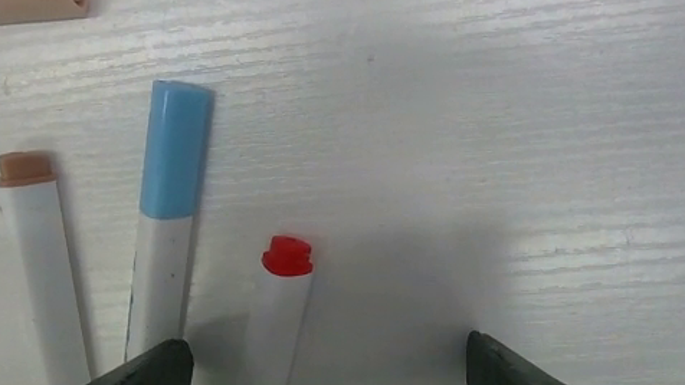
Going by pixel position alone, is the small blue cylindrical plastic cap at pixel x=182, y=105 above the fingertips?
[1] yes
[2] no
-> 1
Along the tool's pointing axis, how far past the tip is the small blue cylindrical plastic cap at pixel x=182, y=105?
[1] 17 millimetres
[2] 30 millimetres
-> 2
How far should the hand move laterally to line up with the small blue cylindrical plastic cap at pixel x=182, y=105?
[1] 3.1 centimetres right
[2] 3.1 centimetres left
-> 2
